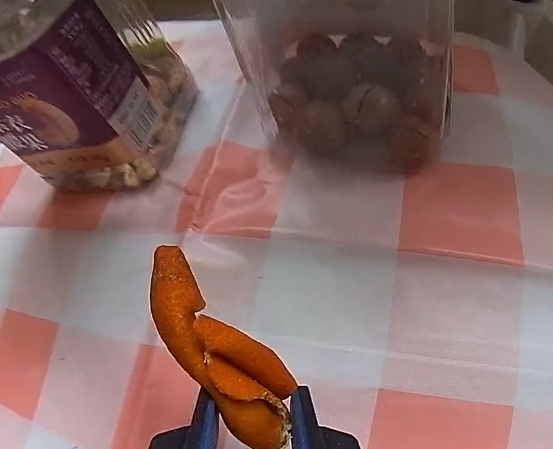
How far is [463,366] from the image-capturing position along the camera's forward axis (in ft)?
0.462

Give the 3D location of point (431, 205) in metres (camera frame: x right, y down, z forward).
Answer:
(0.070, -0.010, 0.179)

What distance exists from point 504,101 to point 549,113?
1.14 inches

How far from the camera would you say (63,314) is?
199mm

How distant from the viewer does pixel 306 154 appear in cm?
21.0

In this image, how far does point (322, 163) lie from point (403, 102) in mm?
52

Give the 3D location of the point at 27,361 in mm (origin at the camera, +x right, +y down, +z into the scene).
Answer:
(-139, 71, 191)

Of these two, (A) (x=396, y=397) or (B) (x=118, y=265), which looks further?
(B) (x=118, y=265)

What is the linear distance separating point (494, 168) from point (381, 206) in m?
0.063

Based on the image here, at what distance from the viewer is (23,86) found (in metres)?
0.154

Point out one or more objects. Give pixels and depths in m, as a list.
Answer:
- curled orange peel [217,351]: 0.108 m

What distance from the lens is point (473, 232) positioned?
168 millimetres

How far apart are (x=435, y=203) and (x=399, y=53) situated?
69 mm

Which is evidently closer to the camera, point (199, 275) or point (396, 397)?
point (396, 397)

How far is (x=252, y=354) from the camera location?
0.364 ft

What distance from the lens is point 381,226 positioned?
0.589ft

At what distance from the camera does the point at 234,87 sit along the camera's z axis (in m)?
0.254

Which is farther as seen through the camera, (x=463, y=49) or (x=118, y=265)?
(x=463, y=49)
